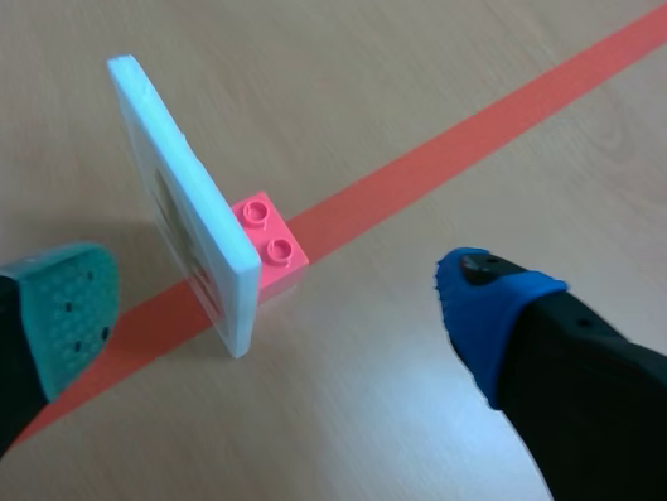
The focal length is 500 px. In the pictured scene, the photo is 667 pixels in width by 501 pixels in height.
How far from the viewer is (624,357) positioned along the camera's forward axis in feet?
0.231

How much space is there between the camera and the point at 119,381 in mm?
163

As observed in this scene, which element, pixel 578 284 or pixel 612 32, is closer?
pixel 578 284

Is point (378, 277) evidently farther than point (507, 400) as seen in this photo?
Yes

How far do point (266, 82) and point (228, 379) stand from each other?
0.129m

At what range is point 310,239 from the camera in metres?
0.195

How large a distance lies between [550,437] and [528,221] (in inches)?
5.70

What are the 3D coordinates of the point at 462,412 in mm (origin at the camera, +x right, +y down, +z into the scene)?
(47, 59, 181)

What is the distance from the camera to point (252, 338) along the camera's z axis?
0.580ft

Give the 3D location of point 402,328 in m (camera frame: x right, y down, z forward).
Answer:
(0.026, 0.030, 0.188)

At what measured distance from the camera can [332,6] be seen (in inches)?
9.54

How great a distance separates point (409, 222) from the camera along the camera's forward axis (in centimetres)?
20.5

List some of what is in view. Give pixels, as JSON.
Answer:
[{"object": "pink toy brick", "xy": [266, 247]}]

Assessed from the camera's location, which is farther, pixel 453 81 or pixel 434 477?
pixel 453 81

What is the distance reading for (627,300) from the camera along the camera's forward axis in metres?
0.211

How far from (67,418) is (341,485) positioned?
9.2 cm

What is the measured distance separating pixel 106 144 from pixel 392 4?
157mm

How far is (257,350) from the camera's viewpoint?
0.175 metres
